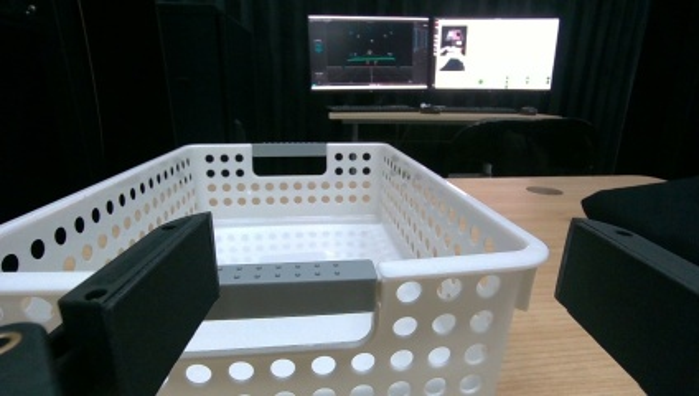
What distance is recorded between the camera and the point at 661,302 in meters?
0.061

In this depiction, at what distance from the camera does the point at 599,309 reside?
7.5 cm

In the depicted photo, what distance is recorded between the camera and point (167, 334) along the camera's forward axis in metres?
0.064

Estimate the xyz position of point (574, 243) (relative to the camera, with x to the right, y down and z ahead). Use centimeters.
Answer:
(5.2, 1.0, 8.2)

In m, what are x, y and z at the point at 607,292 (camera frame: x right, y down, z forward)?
(0.053, 0.019, 0.073)

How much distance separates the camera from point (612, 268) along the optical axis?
7.2 centimetres

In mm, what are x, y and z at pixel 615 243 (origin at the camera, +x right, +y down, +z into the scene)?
(54, 9, 71)

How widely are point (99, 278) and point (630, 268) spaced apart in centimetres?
9.4

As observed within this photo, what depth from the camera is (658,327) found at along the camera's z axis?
0.203 ft

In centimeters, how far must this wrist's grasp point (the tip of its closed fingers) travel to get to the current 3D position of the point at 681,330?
7.3

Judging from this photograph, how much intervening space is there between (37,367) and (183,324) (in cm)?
2.8

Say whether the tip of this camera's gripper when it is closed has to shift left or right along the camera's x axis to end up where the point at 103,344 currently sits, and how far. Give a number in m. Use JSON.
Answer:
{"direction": "left", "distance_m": 0.044}

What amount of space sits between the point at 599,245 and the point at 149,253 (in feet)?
0.295

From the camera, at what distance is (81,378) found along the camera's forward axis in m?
0.049

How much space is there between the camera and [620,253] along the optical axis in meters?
0.070

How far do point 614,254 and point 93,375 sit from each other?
93mm

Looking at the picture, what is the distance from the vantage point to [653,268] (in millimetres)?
63

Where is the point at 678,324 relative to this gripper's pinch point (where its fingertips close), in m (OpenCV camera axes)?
(0.045, 0.013, -0.055)

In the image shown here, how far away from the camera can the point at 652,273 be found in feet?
0.206
